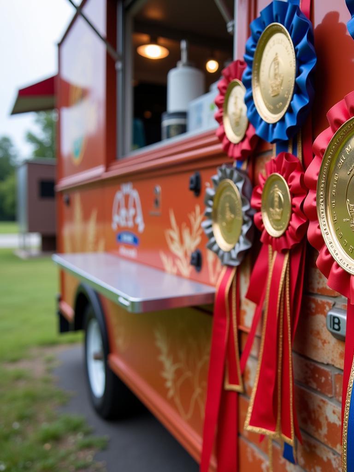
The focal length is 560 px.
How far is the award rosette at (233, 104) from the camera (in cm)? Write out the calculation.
Endpoints: (225, 67), (241, 160)
Actual span ≈ 10.6 cm
Span in the image = sqrt((241 - 225)^2 + (160 - 67)^2) = 94 px
Depth = focal length * actual span / span in the image = 560 * 10.6 / 94 = 63.1 cm
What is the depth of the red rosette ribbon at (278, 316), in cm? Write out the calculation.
Endpoints: (281, 152), (269, 436)
Actual span ≈ 27.2 cm
Span in the image = sqrt((281 - 269)^2 + (436 - 152)^2) = 284 px
Depth = focal length * actual span / span in the image = 560 * 27.2 / 284 = 53.6 cm
